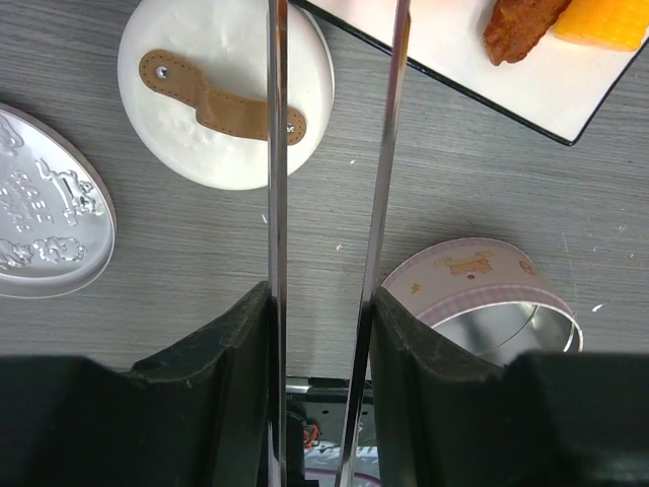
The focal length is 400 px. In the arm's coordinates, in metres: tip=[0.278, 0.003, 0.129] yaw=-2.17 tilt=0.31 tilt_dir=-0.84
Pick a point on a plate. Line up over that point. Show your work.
Plate: at (57, 212)
Spot straight below the gripper: (306, 169)
Error right in the picture: about -0.158 m
Error up in the picture: about -0.026 m
Picture right, in the arm's axes = (cos(yaw), sin(yaw)) = (cos(-2.17), sin(-2.17)) = (-0.564, -0.826)
Picture up, in the arm's axes = (-sin(yaw), cos(yaw)) = (0.826, -0.564)
Move = error right * picture right + error up * picture up = -0.158 * (-0.564, -0.826) + (-0.026) * (0.826, -0.564) = (0.068, 0.145) m
Goal = tip + move = (0.278, 0.003) + (0.068, 0.145) = (0.346, 0.148) m
Length of the move = sqrt(0.068^2 + 0.145^2) = 0.160 m
Lined up before the move (within 0.02 m)? 0.160 >= 0.02, so no
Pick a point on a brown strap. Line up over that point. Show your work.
Brown strap: at (235, 116)
Spot straight below the gripper: (306, 169)
Error right in the picture: about -0.035 m
Error up in the picture: about 0.045 m
Picture right, in the arm's axes = (cos(yaw), sin(yaw)) = (cos(-2.17), sin(-2.17)) = (-0.564, -0.826)
Picture up, in the arm's axes = (-sin(yaw), cos(yaw)) = (0.826, -0.564)
Move = error right * picture right + error up * picture up = -0.035 * (-0.564, -0.826) + 0.045 * (0.826, -0.564) = (0.057, 0.004) m
Goal = tip + move = (0.278, 0.003) + (0.057, 0.004) = (0.335, 0.007) m
Length of the move = sqrt(0.057^2 + 0.004^2) = 0.057 m
Lined up before the move (within 0.02 m)? 0.057 >= 0.02, so no
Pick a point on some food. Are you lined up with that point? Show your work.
Food: at (611, 24)
Spot straight below the gripper: (306, 169)
Error right in the picture: about 0.130 m
Error up in the picture: about 0.084 m
Picture right, in the arm's axes = (cos(yaw), sin(yaw)) = (cos(-2.17), sin(-2.17)) = (-0.564, -0.826)
Picture up, in the arm's axes = (-sin(yaw), cos(yaw)) = (0.826, -0.564)
Move = error right * picture right + error up * picture up = 0.130 * (-0.564, -0.826) + 0.084 * (0.826, -0.564) = (-0.004, -0.155) m
Goal = tip + move = (0.278, 0.003) + (-0.004, -0.155) = (0.274, -0.152) m
Length of the move = sqrt((-0.004)^2 + (-0.155)^2) = 0.155 m
Lined up (within 0.02 m)? 0.155 >= 0.02, so no
